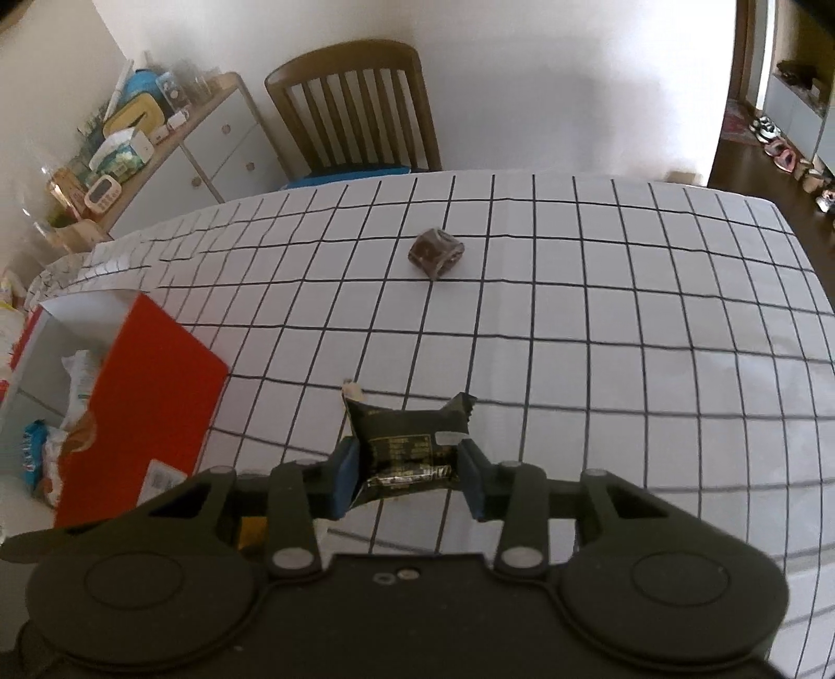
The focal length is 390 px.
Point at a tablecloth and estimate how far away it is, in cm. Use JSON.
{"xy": [626, 323], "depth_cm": 22.4}
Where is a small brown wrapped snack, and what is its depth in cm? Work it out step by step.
Position in the image: (436, 254)
Endpoints: (420, 269), (450, 234)
Size in the image = sqrt((450 - 420)^2 + (269 - 234)^2) = 46 px
Physical size ≈ 3.3 cm
Distance = focal length * physical size / size in the image = 390 * 3.3 / 46 = 28.0 cm
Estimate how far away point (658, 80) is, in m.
0.585
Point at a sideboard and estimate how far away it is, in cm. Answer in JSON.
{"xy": [173, 151], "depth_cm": 62.5}
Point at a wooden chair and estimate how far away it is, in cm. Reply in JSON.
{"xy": [355, 104], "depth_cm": 80.8}
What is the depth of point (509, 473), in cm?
9.3
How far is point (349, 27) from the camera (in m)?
0.642
